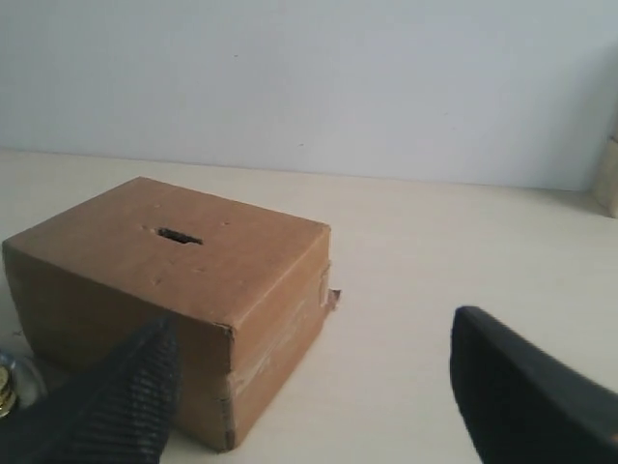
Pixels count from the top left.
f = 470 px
Input: What's the depth to point x=601, y=220? (Unit: millimeters)
Output: 592 mm
Input: Give a pixel on any box, and its distance along the optical axis in millimeters.
Output: x=174, y=290, 289 mm
